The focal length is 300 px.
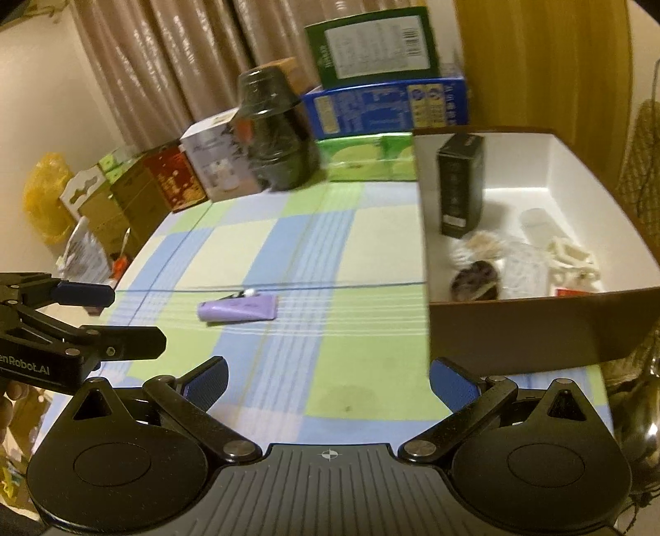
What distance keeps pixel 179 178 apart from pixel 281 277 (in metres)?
0.40

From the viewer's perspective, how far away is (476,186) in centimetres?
33.9

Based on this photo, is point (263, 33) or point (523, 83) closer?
point (523, 83)

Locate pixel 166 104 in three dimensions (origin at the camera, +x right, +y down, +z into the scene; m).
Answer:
(-0.878, -0.984, 1.306)

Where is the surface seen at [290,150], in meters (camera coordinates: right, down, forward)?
(-0.071, -0.253, 0.538)

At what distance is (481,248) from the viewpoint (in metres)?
0.34

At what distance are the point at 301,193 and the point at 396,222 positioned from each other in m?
0.22

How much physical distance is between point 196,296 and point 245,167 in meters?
0.29

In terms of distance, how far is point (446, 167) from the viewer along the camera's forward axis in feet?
1.06

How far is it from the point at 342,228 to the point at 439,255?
0.17 m

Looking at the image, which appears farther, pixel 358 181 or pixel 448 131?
pixel 358 181

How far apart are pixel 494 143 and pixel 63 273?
141.3cm

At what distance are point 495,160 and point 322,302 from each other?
0.35 m

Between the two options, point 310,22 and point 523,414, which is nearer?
point 523,414

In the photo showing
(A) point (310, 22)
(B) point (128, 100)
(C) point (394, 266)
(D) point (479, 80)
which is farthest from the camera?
(B) point (128, 100)

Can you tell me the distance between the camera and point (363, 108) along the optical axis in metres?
0.45

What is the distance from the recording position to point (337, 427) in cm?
26.7

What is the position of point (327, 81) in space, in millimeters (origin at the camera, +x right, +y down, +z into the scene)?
(-1, -338, 432)

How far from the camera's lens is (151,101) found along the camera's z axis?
1317 mm

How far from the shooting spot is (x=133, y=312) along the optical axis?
1.551 feet

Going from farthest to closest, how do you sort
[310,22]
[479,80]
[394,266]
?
[310,22] → [479,80] → [394,266]

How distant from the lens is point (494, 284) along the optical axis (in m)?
0.28

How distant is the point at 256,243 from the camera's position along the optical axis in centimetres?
50.7
